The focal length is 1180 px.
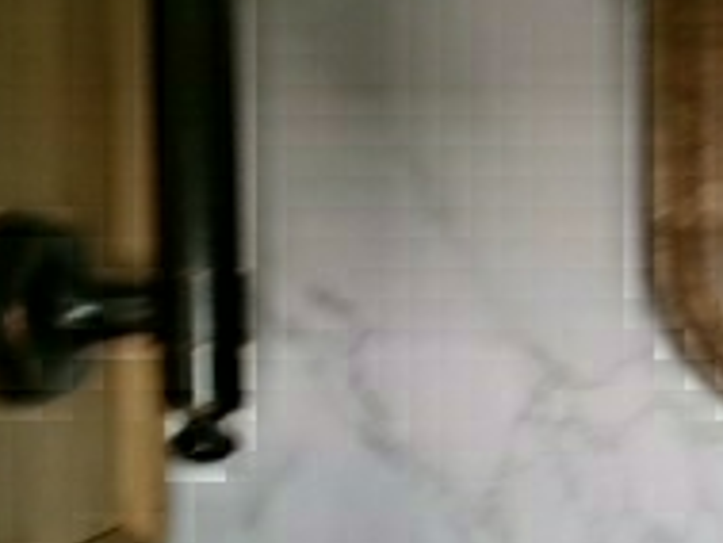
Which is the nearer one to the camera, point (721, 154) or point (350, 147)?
point (721, 154)

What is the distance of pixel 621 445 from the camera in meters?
0.367

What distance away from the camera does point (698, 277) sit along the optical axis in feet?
1.146

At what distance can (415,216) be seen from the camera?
0.383 m

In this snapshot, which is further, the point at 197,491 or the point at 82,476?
the point at 197,491

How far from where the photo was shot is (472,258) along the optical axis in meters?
0.378

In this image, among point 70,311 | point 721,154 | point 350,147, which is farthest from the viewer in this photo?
point 350,147

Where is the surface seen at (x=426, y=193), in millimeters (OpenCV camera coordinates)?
(21, -25, 382)

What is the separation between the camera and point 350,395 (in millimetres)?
387

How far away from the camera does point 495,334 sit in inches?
14.82

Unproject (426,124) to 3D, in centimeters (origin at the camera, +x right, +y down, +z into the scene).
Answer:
(2.1, -4.8, 38.2)

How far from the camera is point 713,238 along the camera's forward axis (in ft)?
1.142

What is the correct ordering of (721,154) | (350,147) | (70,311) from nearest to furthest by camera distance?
(70,311) < (721,154) < (350,147)

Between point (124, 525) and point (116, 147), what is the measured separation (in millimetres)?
117

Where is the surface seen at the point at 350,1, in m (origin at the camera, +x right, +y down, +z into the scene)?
(-0.003, -0.088, 0.388)

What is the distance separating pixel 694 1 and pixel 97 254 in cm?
19.5

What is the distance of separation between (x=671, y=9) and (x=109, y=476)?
8.72 inches

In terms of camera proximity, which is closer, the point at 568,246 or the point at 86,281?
the point at 86,281

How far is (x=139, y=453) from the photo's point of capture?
0.382m

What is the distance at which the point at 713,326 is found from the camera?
1.141ft

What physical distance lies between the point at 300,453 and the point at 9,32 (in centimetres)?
15.7

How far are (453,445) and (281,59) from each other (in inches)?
5.44

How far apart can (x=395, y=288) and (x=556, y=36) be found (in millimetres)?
96
